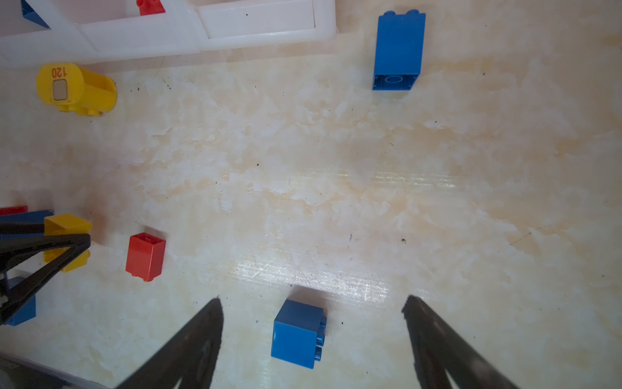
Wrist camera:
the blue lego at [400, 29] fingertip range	176 millimetres.
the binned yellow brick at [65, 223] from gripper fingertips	289 millimetres.
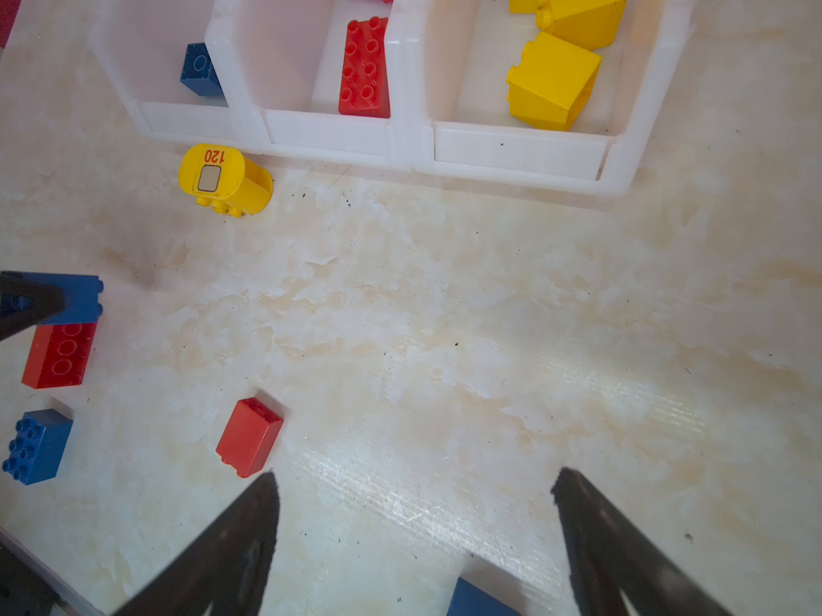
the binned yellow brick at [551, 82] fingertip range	203 millimetres.
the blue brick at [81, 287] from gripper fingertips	291 millimetres.
